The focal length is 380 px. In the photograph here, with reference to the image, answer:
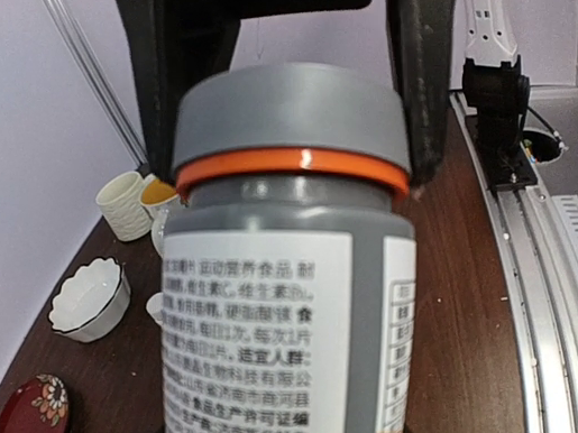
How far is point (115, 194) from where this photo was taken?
0.618 meters

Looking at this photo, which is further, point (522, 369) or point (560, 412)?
point (522, 369)

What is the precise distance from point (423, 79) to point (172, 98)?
5.5 cm

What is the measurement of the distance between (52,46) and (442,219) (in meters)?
0.834

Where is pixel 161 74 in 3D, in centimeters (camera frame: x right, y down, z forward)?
(-2.8, -3.2, 7.6)

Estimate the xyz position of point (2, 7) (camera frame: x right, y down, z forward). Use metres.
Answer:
(-0.568, -0.440, 0.535)

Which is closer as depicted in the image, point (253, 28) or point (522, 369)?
point (522, 369)

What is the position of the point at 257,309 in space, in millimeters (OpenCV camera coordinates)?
(-4, 13, 53)

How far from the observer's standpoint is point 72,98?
2.360 feet

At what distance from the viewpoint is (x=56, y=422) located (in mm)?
357

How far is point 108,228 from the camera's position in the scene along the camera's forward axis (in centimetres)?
68.2

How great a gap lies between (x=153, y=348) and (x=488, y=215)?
44.0 cm

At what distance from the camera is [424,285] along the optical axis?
375 millimetres

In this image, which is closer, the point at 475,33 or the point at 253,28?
the point at 475,33

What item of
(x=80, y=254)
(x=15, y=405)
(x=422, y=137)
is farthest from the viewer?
(x=80, y=254)

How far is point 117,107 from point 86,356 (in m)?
0.615

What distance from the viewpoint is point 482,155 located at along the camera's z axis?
0.489 meters

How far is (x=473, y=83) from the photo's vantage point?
42.1 centimetres

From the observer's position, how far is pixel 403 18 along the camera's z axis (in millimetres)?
68

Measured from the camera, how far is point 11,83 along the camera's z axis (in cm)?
56.8

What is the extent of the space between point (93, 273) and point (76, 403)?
20.7 centimetres

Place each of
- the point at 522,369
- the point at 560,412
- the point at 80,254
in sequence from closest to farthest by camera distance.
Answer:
the point at 560,412 < the point at 522,369 < the point at 80,254

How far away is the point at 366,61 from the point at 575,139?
39.6 cm
